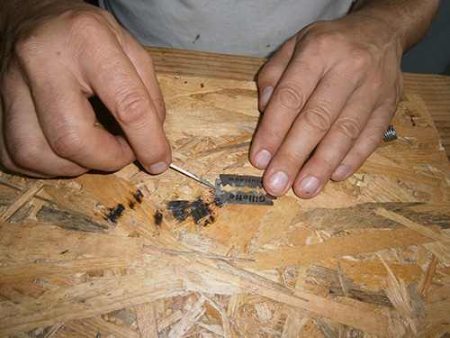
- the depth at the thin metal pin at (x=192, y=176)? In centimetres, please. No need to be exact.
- 31 cm
